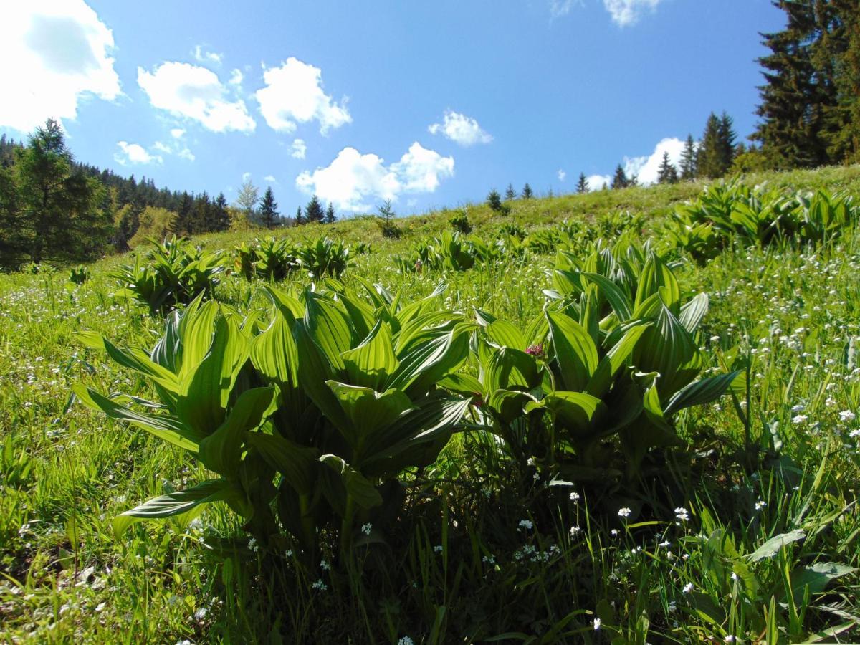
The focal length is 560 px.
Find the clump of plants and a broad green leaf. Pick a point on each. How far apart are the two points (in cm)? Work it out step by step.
Clump of plants: at (298, 408), depth ≈ 115.6 cm
Broad green leaf: at (142, 418), depth ≈ 109.6 cm
Gap across the image ≈ 29.4 cm
Depth gap = 115.6 − 109.6 = 6.0 cm
Total distance = √(gap across the image² + depth gap²) = √(29.4² + 6.0²) = 30.0 cm
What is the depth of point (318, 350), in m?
1.082
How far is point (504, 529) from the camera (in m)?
1.209
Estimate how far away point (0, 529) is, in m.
1.332
